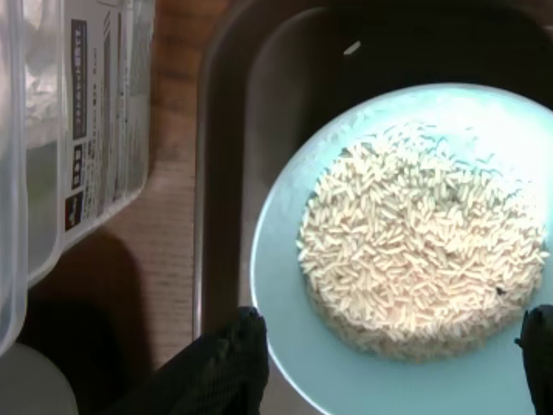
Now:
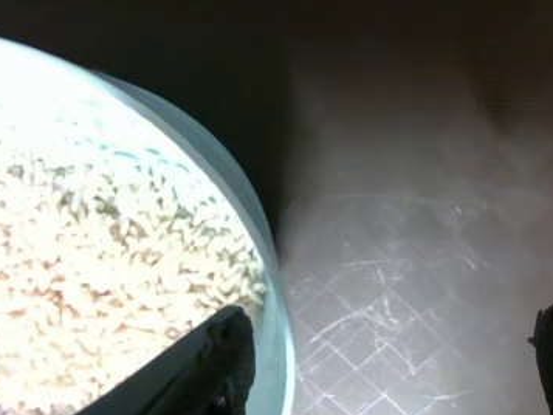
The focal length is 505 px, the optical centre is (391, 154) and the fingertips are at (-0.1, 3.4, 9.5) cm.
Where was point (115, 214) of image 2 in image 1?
[460, 202]
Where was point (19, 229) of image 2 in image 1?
[406, 212]
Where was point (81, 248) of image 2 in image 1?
[441, 224]
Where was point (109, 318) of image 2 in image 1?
[455, 270]
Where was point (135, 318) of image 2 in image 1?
[470, 271]
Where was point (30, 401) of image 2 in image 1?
[405, 324]
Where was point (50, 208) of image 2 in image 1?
[422, 198]
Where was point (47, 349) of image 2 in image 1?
[421, 289]
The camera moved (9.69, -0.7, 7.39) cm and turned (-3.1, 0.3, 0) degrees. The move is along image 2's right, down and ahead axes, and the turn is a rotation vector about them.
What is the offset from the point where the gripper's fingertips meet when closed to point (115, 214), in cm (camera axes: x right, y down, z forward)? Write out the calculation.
Same point in image 1: (460, 202)
Lens distortion: small
With the camera's turn undone = (460, 202) rotated by (3.1, -0.3, 0) degrees = (457, 175)
Disparity in x = 457 − 115 = 342 px
Pixels from centre = 457 − 391 = 66 px
Depth = (focal length × move right − pixels from centre × move ahead) ÷ disparity = (505 × 9.69 − 66 × 7.39) ÷ 342 = (4893.45 − 487.74) ÷ 342 = 4405.71 ÷ 342 = 12.9 cm
Right of the camera = (x − centre x) × depth ÷ focal length = (115 − 391) × 12.9 ÷ 505 = -7.1 cm
Down from the camera = (y − centre y) × depth ÷ focal length = (214 − 154) × 12.9 ÷ 505 = 1.5 cm
Offset = (right, down, depth) − fingertips = (-7.1, 1.5, 12.9) − (-0.1, 3.4, 9.5) = (-7.0, -1.9, 3.4) cm
Is that point where the fingertips would close? no
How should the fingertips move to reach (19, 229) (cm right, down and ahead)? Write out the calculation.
Same point in image 1: (406, 212)
Lens distortion: small
With the camera's turn undone = (406, 212) rotated by (3.1, -0.3, 0) degrees = (403, 184)
Disparity in x = 403 − 19 = 384 px
Pixels from centre = 403 − 391 = 12 px
Depth = (focal length × move right − pixels from centre × move ahead) ÷ disparity = (505 × 9.69 − 12 × 7.39) ÷ 384 = (4893.45 − 88.68) ÷ 384 = 4804.77 ÷ 384 = 12.5 cm
Right of the camera = (x − centre x) × depth ÷ focal length = (19 − 391) × 12.5 ÷ 505 = -9.2 cm
Down from the camera = (y − centre y) × depth ÷ focal length = (229 − 154) × 12.5 ÷ 505 = 1.9 cm
Offset = (right, down, depth) − fingertips = (-9.2, 1.9, 12.5) − (-0.1, 3.4, 9.5) = (-9.1, -1.5, 3.0) cm
Is that point where the fingertips would close? no
